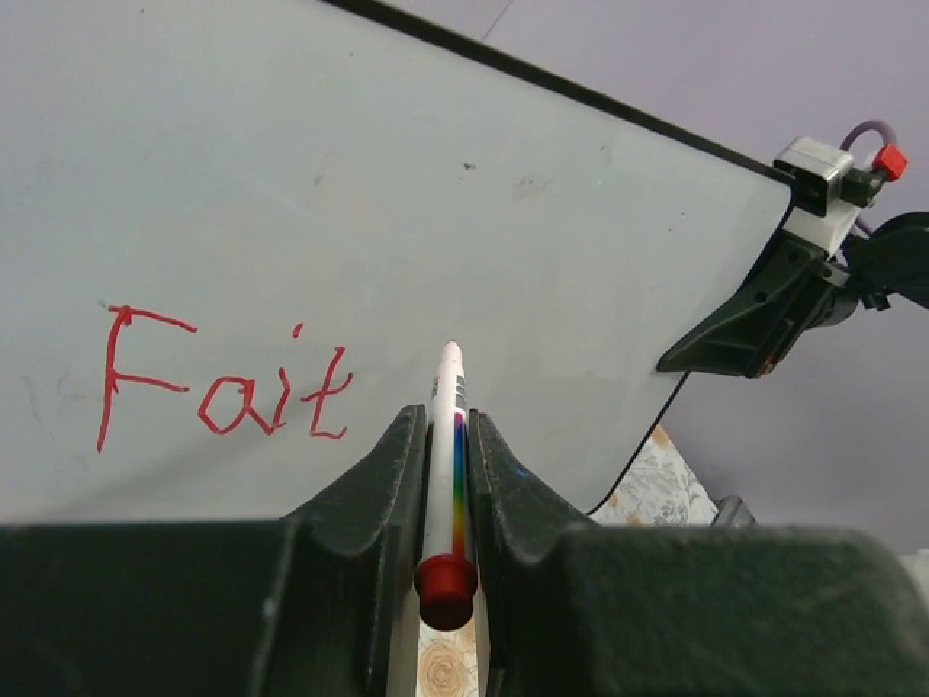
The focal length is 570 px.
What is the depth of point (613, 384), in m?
0.369
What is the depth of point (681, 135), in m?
0.269
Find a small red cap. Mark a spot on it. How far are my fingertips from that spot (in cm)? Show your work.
Where the fingertips would meet: at (447, 423), depth ≈ 14.9 cm
Small red cap: at (446, 577), depth ≈ 9.0 cm
Forward = object depth - fingertip depth = 9.0 - 14.9 = -5.9 cm
Right of the fingertips ≈ 0.0 cm
Down from the fingertips ≈ 1.7 cm
Straight-line distance = √(forward² + right² + down²) = √((-5.9)² + 0.0² + 1.7²) = 6.1 cm
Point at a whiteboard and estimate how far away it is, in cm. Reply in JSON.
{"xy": [266, 199], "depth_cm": 17.8}
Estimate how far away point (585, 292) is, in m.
0.297
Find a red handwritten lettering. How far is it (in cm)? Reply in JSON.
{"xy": [124, 312], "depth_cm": 17.3}
